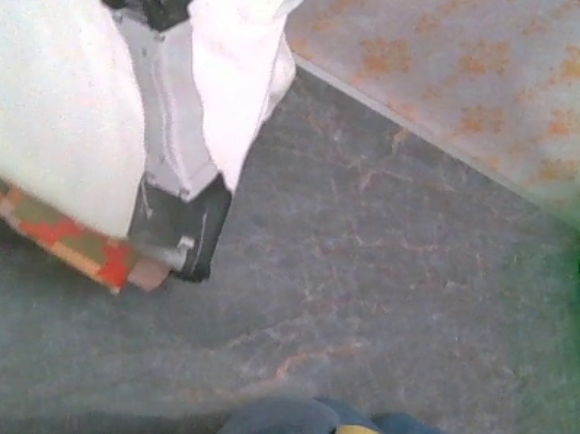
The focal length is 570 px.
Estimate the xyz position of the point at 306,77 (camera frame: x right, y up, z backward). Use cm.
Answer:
(1.6, 12.9, -54.1)

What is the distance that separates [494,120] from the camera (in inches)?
24.38

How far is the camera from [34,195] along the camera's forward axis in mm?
283

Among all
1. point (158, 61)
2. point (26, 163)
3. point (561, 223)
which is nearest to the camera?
point (26, 163)

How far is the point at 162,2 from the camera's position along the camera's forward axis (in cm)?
33.0

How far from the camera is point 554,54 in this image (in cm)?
52.2

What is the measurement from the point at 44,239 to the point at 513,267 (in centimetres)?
50.9

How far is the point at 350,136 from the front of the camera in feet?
1.810

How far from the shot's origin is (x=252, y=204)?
46.6 centimetres

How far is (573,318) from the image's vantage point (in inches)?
26.71

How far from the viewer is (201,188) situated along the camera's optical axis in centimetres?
33.2

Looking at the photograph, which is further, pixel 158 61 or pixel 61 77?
pixel 158 61

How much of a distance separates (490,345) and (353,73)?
12.25 inches

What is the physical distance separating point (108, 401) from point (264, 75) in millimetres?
229

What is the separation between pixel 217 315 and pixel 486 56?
1.135ft

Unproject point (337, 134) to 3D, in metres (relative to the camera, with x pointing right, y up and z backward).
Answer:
(0.045, 0.077, -0.542)

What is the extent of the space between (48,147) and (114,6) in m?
0.086

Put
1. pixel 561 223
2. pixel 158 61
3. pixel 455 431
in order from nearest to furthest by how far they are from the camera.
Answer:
pixel 158 61, pixel 455 431, pixel 561 223

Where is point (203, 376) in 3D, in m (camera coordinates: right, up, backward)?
(-0.060, -0.112, -0.400)

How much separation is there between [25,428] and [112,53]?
218 mm

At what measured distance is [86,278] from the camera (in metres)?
0.377

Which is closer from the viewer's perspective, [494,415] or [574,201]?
[494,415]

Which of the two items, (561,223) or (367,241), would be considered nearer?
(367,241)
